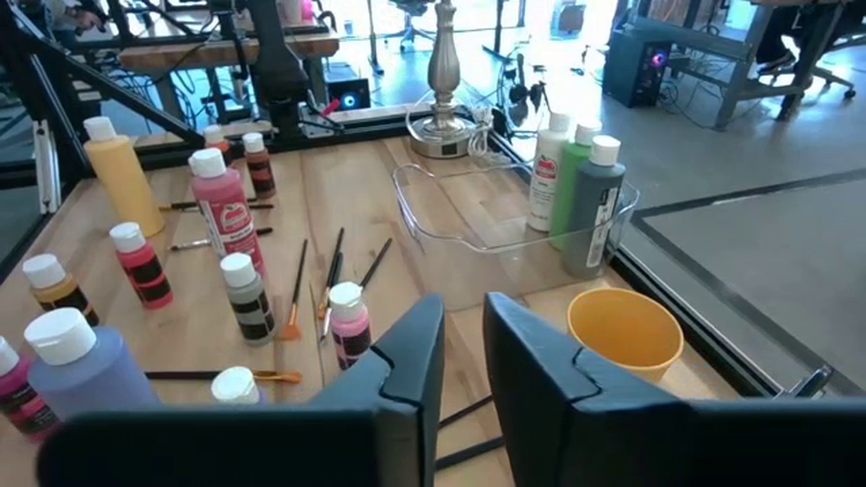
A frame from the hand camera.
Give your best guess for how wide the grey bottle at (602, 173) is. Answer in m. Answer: I'd say 0.045 m.
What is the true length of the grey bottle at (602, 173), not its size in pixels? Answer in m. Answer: Looks like 0.163 m.
